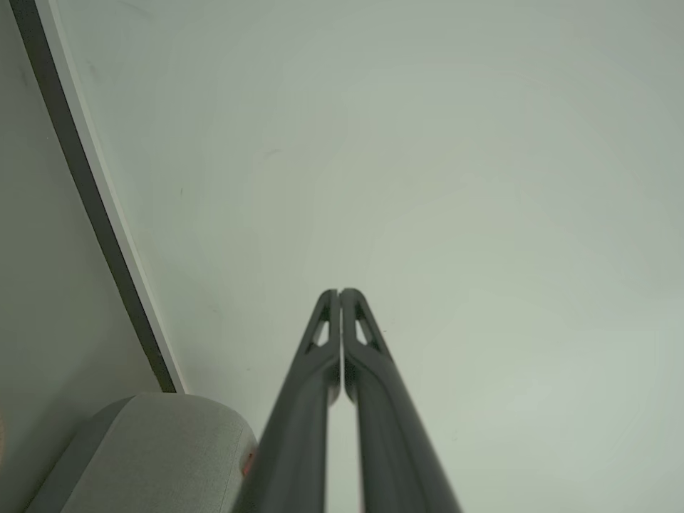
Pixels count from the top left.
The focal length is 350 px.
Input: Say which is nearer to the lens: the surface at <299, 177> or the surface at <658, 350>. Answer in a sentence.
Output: Between the surface at <299, 177> and the surface at <658, 350>, the lens is nearest to the surface at <299, 177>.
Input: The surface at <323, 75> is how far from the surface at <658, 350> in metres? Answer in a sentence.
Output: The distance from the surface at <658, 350> to the surface at <323, 75> is 0.993m.
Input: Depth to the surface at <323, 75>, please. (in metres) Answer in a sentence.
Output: In camera coordinates, the surface at <323, 75> has a depth of 0.549m.
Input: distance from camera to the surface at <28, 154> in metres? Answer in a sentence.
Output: Seen from the camera, the surface at <28, 154> lies at a depth of 0.536m.
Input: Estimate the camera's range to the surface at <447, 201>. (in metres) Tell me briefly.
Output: The depth at the surface at <447, 201> is 0.655m.
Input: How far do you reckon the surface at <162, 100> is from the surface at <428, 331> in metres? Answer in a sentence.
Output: Going straight from the surface at <162, 100> to the surface at <428, 331> covers 0.703m.
